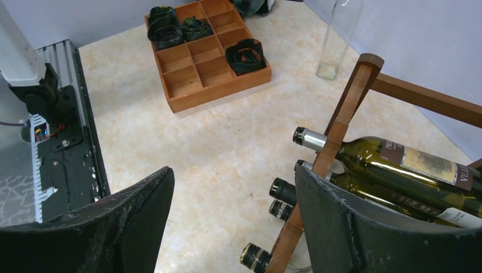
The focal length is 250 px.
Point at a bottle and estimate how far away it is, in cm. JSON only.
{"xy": [420, 181], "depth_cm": 30.2}
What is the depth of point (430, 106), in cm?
30.1
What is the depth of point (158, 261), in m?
0.448
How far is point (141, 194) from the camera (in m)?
0.100
